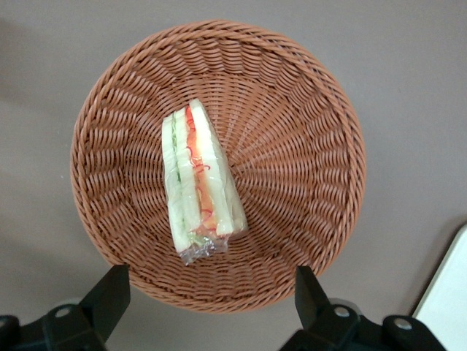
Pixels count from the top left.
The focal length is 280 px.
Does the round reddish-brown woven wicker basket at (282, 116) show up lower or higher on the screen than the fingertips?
higher
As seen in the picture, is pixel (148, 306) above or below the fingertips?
below
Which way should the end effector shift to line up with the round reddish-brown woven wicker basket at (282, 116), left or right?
right
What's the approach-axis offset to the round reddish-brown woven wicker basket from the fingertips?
approx. 160 millimetres
